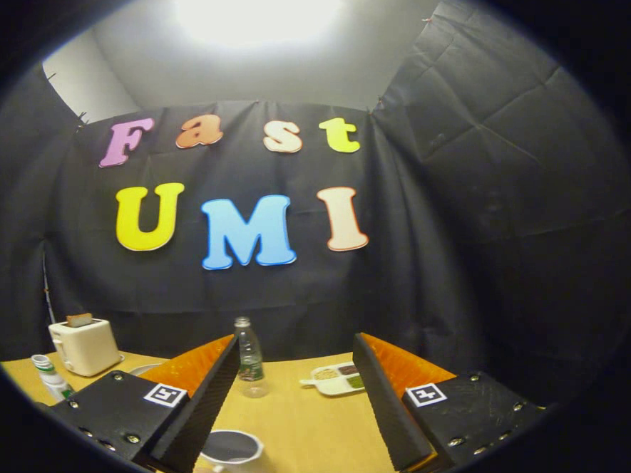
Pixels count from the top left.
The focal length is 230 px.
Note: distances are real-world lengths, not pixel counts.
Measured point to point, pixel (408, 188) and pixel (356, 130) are 49 cm apart.
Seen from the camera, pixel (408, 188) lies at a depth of 94 cm.
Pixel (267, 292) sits 80 cm from the camera.
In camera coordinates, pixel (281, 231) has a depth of 88 cm.
